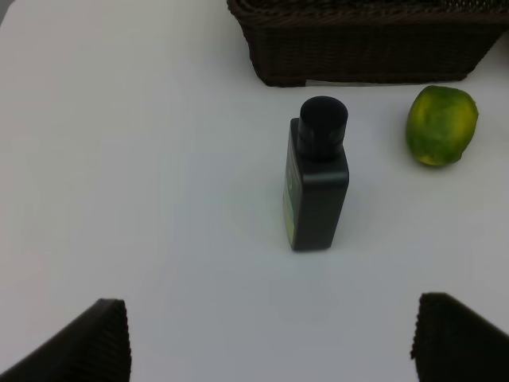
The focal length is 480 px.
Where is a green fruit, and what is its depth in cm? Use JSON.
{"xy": [441, 126], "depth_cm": 43.3}
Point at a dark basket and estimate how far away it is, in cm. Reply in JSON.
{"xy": [367, 48], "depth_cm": 48.2}
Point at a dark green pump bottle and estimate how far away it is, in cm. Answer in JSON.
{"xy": [316, 187], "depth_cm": 33.7}
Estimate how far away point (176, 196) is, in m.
0.445
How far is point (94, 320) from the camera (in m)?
0.105
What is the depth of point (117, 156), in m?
0.471
